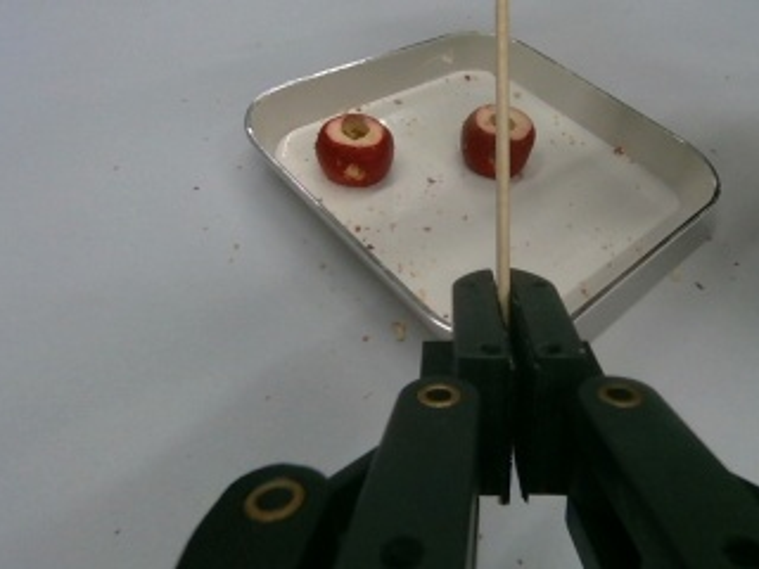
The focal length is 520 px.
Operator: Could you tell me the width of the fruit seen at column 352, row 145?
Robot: Approximately 2.8 cm.
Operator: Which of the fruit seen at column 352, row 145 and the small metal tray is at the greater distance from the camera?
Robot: The small metal tray.
